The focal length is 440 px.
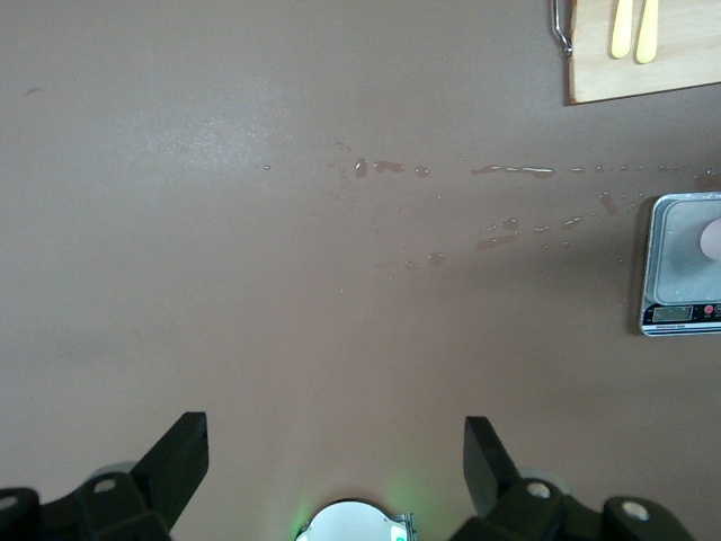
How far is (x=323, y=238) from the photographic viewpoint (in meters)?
0.615

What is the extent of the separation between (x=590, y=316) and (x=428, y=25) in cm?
46.4

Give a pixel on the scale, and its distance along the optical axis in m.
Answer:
(681, 275), 0.588 m

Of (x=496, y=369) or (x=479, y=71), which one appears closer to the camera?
(x=479, y=71)

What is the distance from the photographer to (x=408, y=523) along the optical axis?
29.07 inches

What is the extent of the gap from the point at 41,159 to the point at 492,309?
66.4 cm

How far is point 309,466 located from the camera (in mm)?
711

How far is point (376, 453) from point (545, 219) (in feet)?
1.460

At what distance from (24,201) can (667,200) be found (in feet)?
2.871

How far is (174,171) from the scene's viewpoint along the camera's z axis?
0.592 meters

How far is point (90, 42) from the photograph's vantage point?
55.1cm

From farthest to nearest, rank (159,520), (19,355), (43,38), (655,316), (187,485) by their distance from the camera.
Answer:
(19,355), (655,316), (43,38), (187,485), (159,520)

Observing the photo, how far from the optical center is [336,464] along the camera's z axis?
2.330 ft

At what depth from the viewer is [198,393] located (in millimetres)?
678

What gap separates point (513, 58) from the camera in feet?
1.819

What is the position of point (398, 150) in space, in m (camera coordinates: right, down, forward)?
(0.046, -0.167, 0.585)

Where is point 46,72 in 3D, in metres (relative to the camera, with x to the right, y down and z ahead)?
(-0.410, -0.262, 0.560)

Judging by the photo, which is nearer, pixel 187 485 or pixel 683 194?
pixel 187 485
